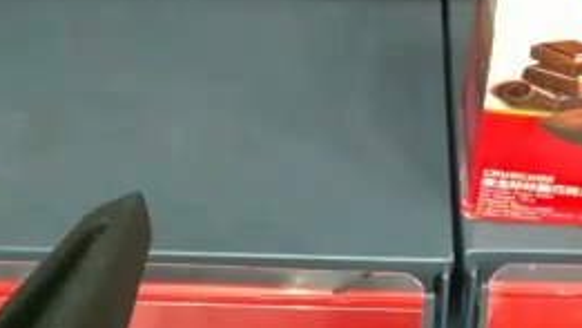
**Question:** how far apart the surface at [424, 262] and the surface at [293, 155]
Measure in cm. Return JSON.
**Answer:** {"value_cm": 6.3}

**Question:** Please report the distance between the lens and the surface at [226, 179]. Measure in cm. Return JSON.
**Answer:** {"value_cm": 25.5}

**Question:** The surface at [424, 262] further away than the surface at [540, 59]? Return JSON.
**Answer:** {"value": true}

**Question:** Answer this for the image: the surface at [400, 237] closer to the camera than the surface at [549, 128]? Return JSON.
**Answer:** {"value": false}

